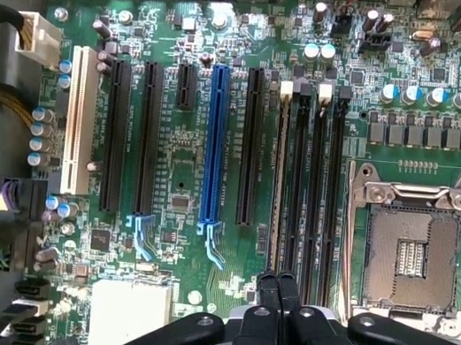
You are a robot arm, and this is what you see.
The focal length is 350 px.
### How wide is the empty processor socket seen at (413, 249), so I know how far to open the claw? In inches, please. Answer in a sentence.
To grasp the empty processor socket seen at (413, 249), the gripper must open about 1.9 inches.

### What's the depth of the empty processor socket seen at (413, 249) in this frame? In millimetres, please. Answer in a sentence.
Relative to the camera, the empty processor socket seen at (413, 249) sits at a depth of 195 millimetres.

